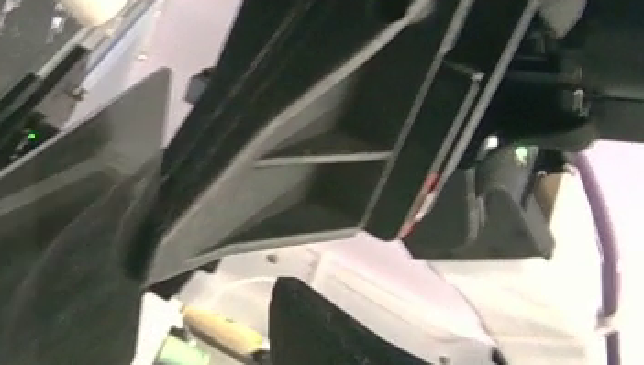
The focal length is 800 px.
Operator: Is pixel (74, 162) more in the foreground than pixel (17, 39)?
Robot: yes
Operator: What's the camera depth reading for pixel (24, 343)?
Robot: Its depth is about 0.137 m.
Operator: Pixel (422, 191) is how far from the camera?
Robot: Around 0.225 m.
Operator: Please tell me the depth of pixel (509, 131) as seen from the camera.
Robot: About 0.307 m from the camera.
